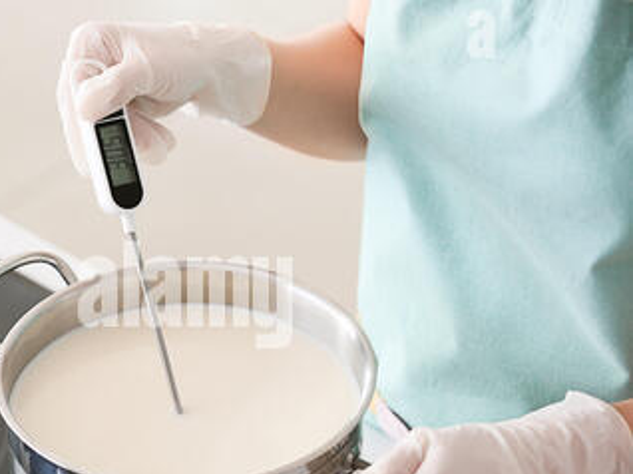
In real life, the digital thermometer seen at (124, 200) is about 23 centimeters long.
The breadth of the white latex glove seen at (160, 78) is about 9 centimeters.
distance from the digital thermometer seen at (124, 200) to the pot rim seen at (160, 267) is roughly 5 centimeters
